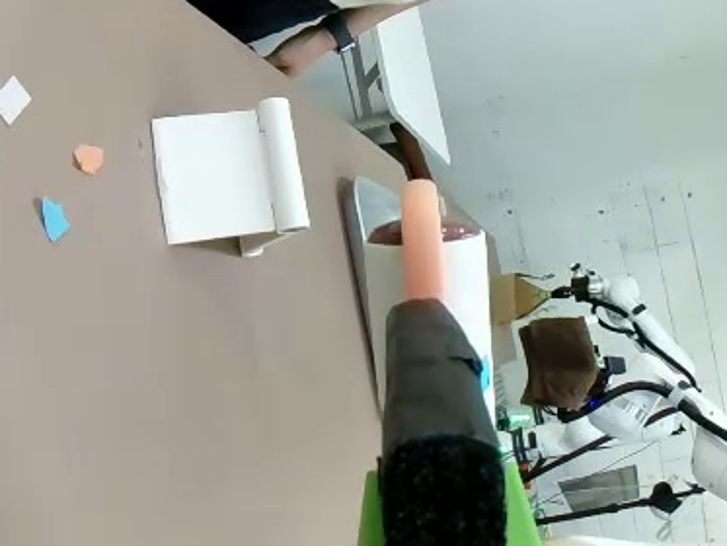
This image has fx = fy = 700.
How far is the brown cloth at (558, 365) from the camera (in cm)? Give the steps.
Physical size ≈ 15.0 cm
Opposite edges: (556, 318), (561, 407)
Size in the image = √((561 - 556)² + (407 - 318)²) = 89 px
Distance from the camera = focal length × physical size / size in the image = 700 × 15.0 / 89 = 118.0 cm
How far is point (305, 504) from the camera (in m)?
0.655
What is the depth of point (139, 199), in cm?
47.8
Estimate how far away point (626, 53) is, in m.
3.853
